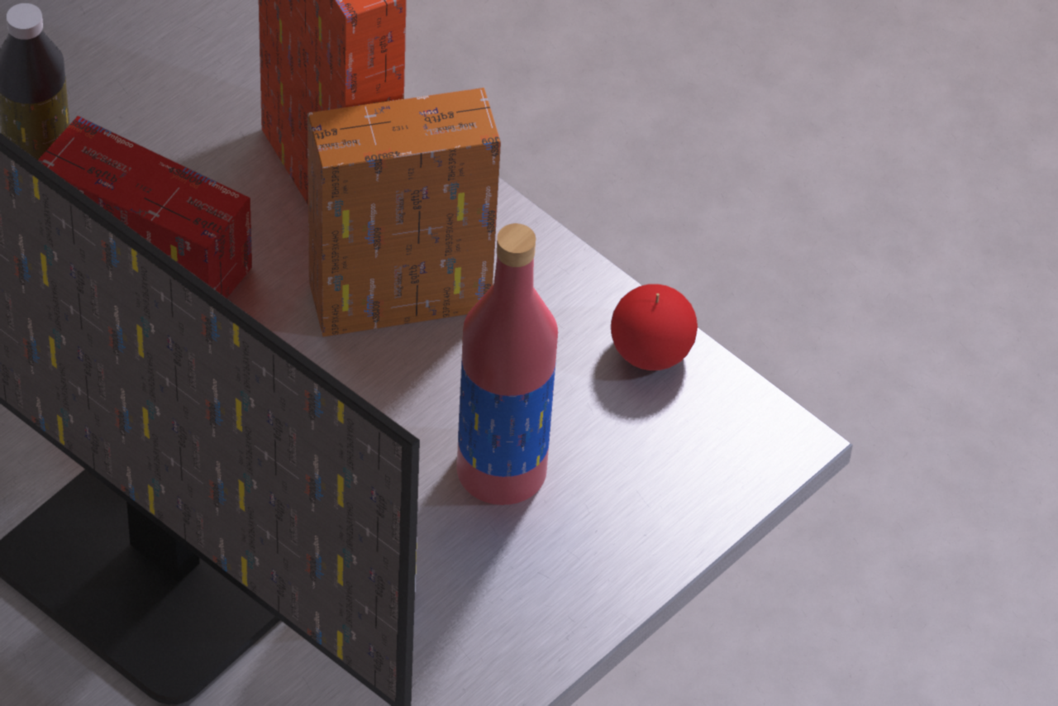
the bottle near column 507, row 379 camera range (feet): 9.2
the bottle near column 507, row 379 to the box near column 402, row 210 dist (feet): 0.7
distance between the monitor near column 191, row 462 and the surface at column 481, row 474 (feet): 1.0
true distance the surface at column 107, row 510 to the surface at column 462, row 140 (feet): 1.4
distance from camera to the box near column 402, row 210 (feet): 9.6
the monitor near column 191, row 462 distance to camera (feet): 8.8
distance from camera to the surface at column 107, row 510 (feet): 9.5
